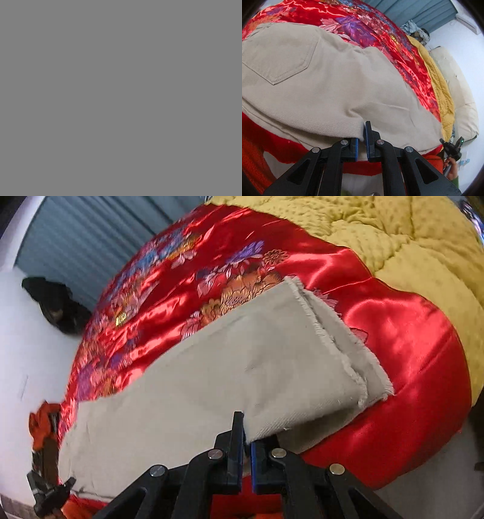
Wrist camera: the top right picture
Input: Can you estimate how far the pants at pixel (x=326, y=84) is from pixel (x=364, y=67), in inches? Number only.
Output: 3.5
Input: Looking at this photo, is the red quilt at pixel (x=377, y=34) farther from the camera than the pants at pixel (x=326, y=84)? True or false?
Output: True
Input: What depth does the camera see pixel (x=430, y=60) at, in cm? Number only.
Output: 88.1
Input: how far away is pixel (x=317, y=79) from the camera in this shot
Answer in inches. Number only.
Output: 5.1
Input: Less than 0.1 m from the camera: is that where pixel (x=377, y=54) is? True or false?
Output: False
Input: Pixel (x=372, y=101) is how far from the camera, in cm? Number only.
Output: 14.9
